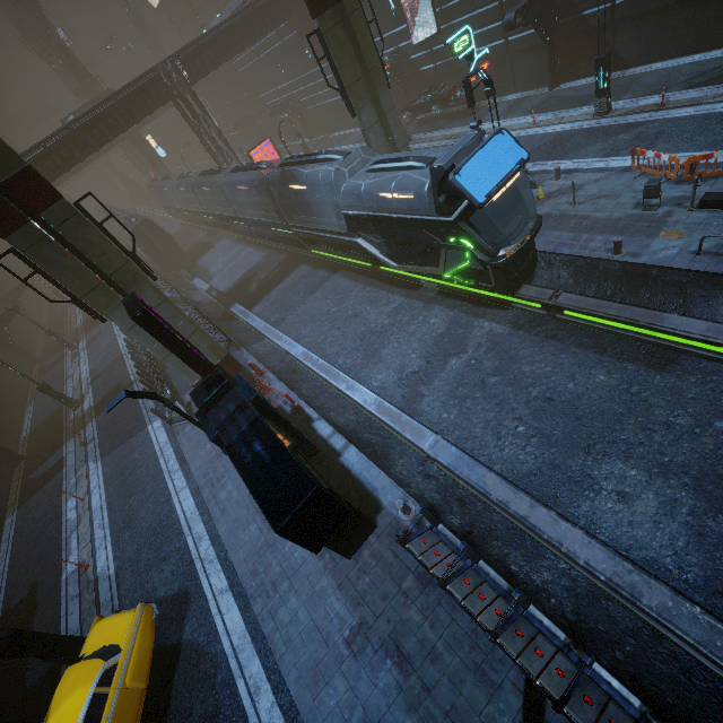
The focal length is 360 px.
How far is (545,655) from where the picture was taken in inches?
249

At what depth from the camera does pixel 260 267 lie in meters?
28.2

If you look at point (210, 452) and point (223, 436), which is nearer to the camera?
point (223, 436)

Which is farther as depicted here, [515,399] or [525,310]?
[525,310]

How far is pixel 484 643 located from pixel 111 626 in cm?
928

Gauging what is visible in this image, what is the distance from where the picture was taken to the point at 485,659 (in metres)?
7.02

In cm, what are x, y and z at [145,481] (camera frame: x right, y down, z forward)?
(-927, 515, 1548)

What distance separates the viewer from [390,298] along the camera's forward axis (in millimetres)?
17844

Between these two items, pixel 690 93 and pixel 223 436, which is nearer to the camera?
pixel 223 436

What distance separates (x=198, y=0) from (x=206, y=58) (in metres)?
56.8

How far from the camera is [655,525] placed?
7.99m

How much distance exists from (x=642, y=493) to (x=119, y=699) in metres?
13.0

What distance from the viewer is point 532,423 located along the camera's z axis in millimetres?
10695

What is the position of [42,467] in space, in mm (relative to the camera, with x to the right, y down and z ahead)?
(-18263, 6045, 20688)

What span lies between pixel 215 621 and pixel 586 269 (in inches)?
629

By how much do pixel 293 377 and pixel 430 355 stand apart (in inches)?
254

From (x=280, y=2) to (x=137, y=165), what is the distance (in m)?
51.5

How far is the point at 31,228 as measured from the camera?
1155cm

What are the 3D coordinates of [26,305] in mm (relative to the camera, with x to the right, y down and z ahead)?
(-44707, -7464, 48250)

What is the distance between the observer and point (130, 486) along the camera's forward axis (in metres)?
15.8

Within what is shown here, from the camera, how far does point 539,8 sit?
19.0 metres

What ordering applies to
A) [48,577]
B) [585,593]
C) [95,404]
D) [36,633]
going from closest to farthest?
[585,593]
[36,633]
[48,577]
[95,404]

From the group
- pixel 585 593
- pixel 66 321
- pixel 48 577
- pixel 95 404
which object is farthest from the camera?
pixel 66 321
